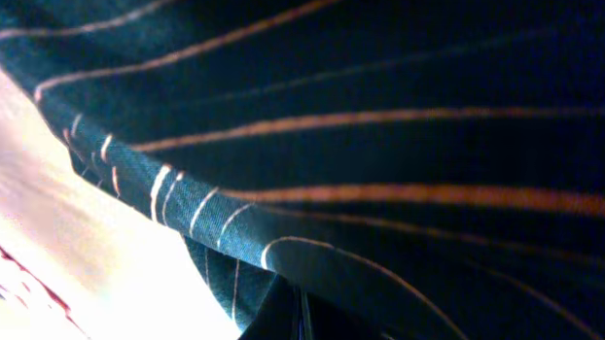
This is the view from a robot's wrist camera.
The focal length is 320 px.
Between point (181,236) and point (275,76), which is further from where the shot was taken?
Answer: Point (181,236).
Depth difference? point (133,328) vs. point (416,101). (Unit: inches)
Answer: 9.5 inches.
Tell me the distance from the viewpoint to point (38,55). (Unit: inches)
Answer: 4.7 inches.
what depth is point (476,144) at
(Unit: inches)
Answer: 2.6 inches.
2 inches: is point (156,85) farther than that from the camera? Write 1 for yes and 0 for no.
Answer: 1
